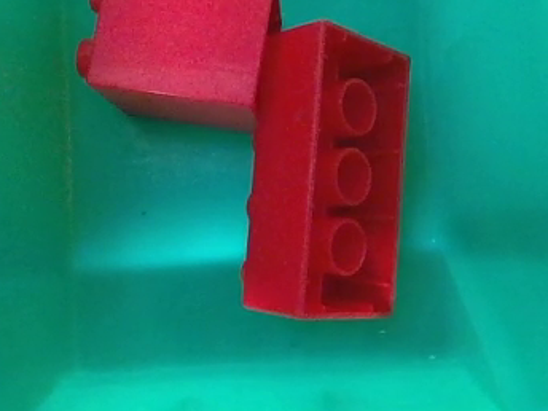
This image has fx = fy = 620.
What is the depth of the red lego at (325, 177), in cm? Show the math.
Actual size ~ 6.4 cm
Opposite edges: (316, 317), (336, 26)
Size in the image = sqrt((336 - 316)**2 + (317 - 26)**2) = 292 px
Depth = focal length * actual size / size in the image = 620 * 6.4 / 292 = 13.6 cm
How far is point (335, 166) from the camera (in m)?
0.139
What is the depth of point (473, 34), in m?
0.133
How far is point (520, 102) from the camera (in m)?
0.112
